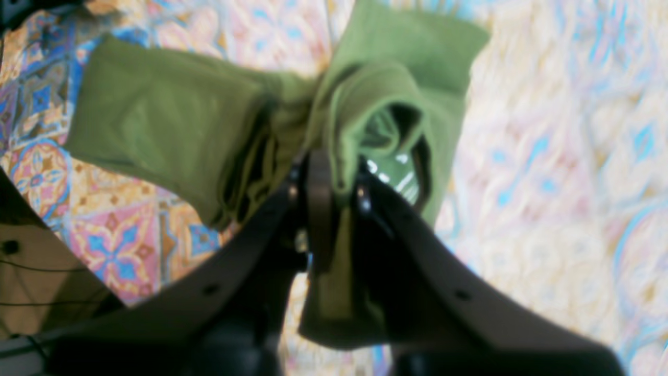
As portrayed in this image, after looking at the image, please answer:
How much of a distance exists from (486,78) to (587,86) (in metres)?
0.076

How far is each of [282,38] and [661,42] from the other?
310 mm

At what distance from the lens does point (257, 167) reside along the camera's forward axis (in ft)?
0.717

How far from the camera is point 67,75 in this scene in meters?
0.295

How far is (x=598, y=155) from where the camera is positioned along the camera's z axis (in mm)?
217

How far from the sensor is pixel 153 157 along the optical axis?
232mm

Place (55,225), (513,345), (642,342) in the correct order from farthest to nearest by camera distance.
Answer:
(55,225) > (642,342) > (513,345)

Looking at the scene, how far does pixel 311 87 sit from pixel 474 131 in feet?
0.458

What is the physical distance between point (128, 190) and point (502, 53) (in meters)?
0.354

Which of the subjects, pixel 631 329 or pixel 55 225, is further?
pixel 55 225

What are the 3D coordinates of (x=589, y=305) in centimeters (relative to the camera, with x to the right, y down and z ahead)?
(18.8, 8.5, 20.7)

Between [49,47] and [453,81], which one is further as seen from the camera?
[49,47]

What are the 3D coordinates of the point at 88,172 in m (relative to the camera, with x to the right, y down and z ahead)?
(-0.239, -0.016, 0.277)

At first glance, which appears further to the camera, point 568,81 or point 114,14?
point 114,14

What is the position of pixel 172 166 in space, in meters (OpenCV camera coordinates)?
(-0.130, -0.018, 0.230)

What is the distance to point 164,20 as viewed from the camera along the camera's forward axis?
286 mm

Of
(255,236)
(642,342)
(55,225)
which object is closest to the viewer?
(255,236)

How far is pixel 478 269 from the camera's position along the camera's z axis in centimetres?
22.1

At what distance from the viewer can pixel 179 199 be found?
0.257 metres

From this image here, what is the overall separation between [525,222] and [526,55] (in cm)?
13.6

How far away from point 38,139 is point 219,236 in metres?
0.231

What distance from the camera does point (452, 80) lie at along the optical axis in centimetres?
22.2

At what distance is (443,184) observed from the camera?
0.757 feet
